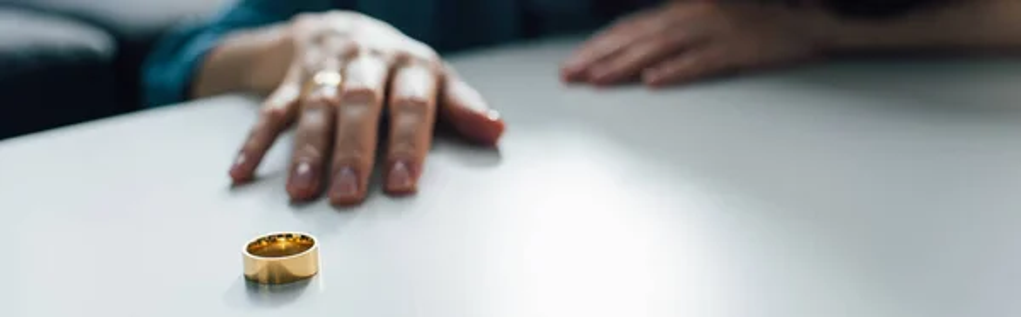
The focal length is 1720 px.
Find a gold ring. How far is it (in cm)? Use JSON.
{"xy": [281, 258], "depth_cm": 52.3}
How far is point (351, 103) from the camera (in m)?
0.65
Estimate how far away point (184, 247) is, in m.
0.55
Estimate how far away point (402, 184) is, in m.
0.60
